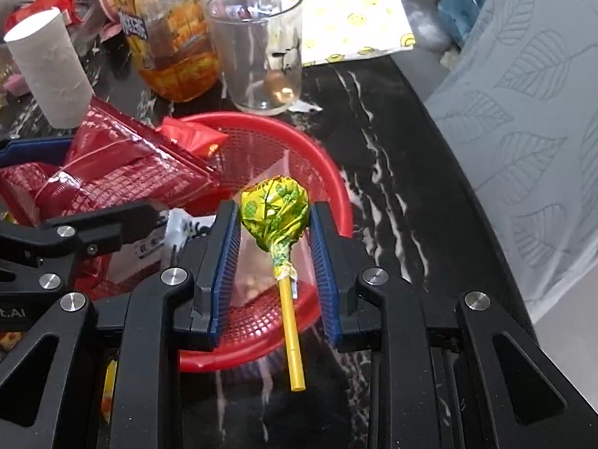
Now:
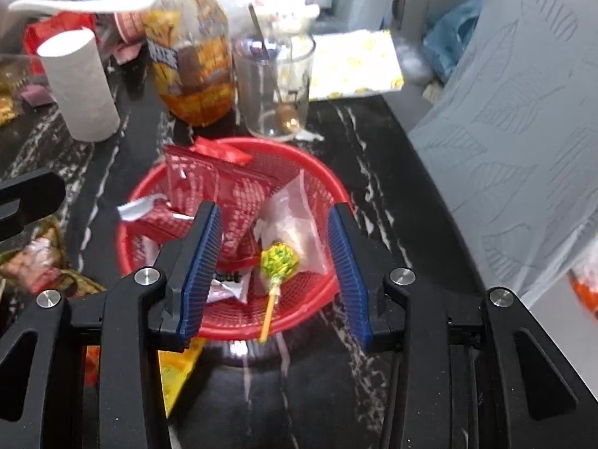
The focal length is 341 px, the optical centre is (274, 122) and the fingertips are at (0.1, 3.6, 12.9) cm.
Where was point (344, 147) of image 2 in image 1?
[346, 119]
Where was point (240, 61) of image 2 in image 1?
[218, 24]
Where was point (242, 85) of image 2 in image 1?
[223, 53]
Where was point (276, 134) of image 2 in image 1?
[268, 107]
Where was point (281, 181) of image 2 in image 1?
[264, 163]
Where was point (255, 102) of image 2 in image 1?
[241, 71]
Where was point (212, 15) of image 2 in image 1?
out of view
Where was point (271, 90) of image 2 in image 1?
[262, 57]
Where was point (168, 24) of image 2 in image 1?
out of view
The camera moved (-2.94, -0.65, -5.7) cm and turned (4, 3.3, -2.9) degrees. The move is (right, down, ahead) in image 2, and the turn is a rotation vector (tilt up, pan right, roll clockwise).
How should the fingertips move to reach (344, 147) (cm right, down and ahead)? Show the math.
Same point in image 1: (346, 119)
Lens distortion: small
Without the rotation = (346, 119) rotated by (-4, -3.3, 2.9) degrees = (325, 146)
Shift in x = 325 − 344 = -19 px
Pixels from centre = 325 − 274 = 51 px
Depth = (focal length × move right − pixels from centre × move ahead) / shift = (341 × (-2.94) − 51 × (-5.7)) / (-19) = (-1002.54 − (-290.7)) / (-19) = -711.84 / (-19) = 37.5 cm
Right of the camera = (x − centre x) × depth / focal length = (344 − 274) × 37.5 / 341 = 7.7 cm
Down from the camera = (y − centre y) × depth / focal length = (147 − 122) × 37.5 / 341 = 2.7 cm
Offset = (right, down, depth) − fingertips = (7.7, 2.7, 37.5) − (0.1, 3.6, 12.9) = (7.6, -0.9, 24.6) cm
Is that point where the fingertips would close? no
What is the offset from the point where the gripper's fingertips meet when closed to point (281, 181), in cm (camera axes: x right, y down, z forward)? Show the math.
Same point in image 1: (264, 163)
Lens distortion: small
Without the rotation = (264, 163) rotated by (-4, -3.3, 2.9) degrees = (241, 187)
Shift in x = 241 − 281 = -40 px
Pixels from centre = 241 − 274 = -33 px
Depth = (focal length × move right − pixels from centre × move ahead) / shift = (341 × (-2.94) − (-33) × (-5.7)) / (-40) = (-1002.54 − 188.1) / (-40) = -1190.64 / (-40) = 29.8 cm
Right of the camera = (x − centre x) × depth / focal length = (281 − 274) × 29.8 / 341 = 0.6 cm
Down from the camera = (y − centre y) × depth / focal length = (181 − 122) × 29.8 / 341 = 5.2 cm
Offset = (right, down, depth) − fingertips = (0.6, 5.2, 29.8) − (0.1, 3.6, 12.9) = (0.5, 1.6, 16.9) cm
Is that point where the fingertips would close? no
